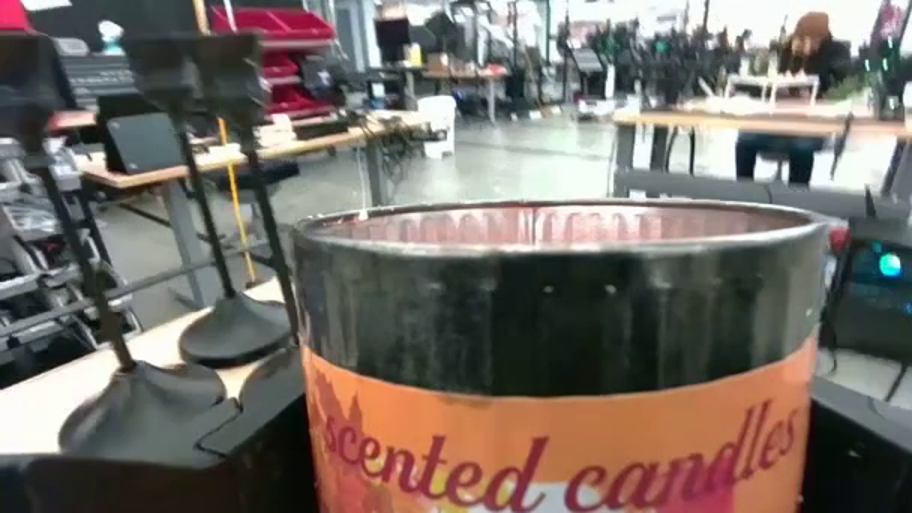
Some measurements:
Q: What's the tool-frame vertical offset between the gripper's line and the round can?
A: Looks like 31 mm up.
